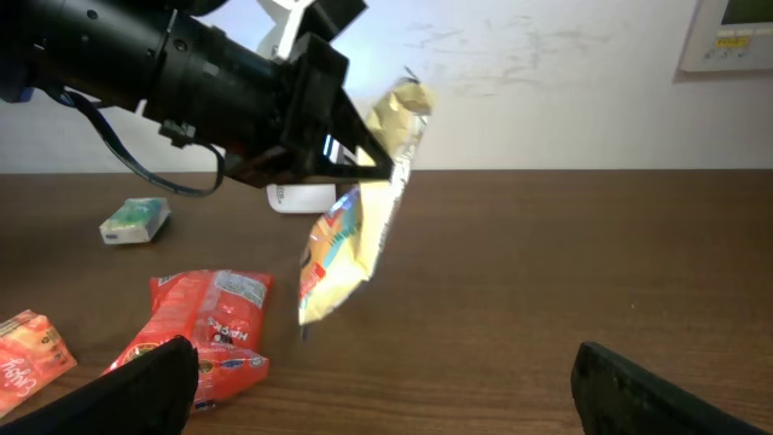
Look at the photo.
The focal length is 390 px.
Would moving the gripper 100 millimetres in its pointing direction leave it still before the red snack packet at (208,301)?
yes
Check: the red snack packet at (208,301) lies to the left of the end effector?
yes
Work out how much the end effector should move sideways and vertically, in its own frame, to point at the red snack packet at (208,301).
left by 138 millimetres, down by 117 millimetres
